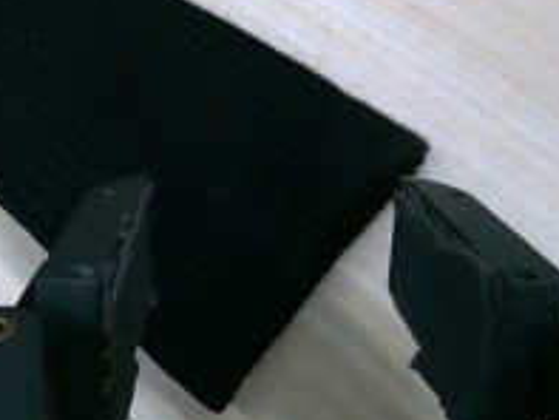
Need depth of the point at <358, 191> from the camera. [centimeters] 11.5 cm.
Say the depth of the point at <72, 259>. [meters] The camera is 0.072 m from the point at <72, 259>.
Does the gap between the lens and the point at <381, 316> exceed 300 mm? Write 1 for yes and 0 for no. 0
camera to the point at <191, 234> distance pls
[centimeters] The point at <191, 234> sits about 11.6 cm away.
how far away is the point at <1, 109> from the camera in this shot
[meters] Roughly 0.133 m.
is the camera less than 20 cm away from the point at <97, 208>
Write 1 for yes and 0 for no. 1
